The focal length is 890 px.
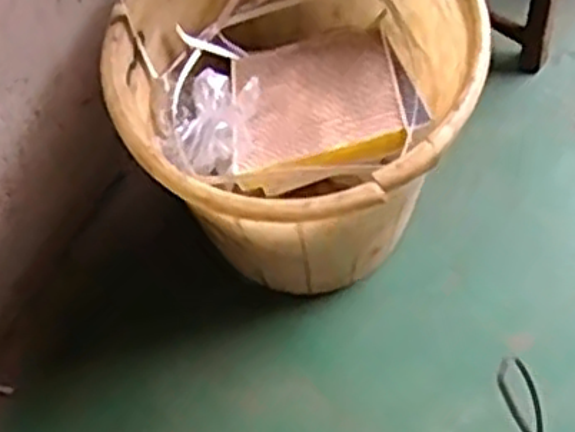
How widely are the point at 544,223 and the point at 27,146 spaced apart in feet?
3.059

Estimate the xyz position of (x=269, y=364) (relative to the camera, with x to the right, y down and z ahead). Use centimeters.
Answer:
(-2.9, 23.7, 144.2)

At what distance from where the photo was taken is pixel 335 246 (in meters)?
1.247

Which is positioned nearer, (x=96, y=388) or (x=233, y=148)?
(x=233, y=148)

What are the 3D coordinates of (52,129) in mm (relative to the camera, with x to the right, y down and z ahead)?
(-327, -120, 1235)

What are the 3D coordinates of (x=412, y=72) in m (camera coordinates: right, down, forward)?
(0.184, -0.212, 1.310)

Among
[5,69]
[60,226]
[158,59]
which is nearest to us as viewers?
[5,69]

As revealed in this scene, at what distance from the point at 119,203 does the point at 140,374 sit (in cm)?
28.9

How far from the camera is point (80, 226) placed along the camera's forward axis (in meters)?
1.432

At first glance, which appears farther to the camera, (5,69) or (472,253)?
(472,253)

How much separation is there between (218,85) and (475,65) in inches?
14.23

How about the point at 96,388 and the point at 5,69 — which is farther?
the point at 96,388

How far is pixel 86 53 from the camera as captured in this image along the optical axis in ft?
3.990

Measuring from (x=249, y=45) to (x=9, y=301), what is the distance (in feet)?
1.809

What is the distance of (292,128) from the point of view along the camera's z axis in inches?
45.51

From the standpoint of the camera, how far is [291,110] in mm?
1187

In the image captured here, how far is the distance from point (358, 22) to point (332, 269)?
1.238 ft

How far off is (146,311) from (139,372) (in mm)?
105

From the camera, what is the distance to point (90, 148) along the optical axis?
133.8 cm

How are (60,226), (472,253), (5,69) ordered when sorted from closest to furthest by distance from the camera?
1. (5,69)
2. (60,226)
3. (472,253)

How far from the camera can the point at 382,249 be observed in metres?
1.325

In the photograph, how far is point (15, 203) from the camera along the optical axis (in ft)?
4.074

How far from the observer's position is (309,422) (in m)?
1.417
